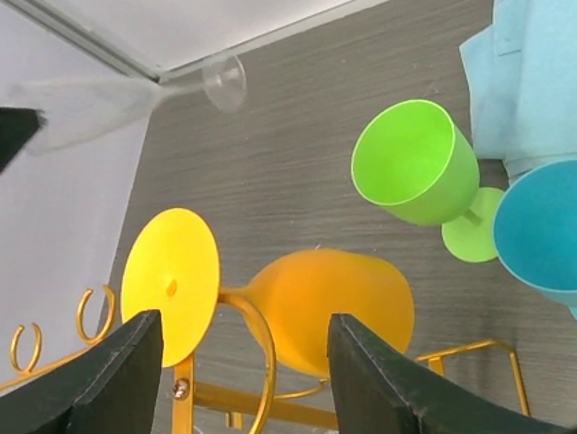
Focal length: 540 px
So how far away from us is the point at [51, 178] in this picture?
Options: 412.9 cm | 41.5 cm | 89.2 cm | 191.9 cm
89.2 cm
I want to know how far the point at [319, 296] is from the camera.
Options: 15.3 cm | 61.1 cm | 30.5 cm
30.5 cm
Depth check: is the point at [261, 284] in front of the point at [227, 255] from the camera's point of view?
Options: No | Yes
Yes
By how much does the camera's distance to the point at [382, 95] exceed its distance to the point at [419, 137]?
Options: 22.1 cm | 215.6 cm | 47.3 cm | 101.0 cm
22.1 cm
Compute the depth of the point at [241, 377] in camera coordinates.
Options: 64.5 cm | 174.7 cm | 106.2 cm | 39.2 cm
64.5 cm
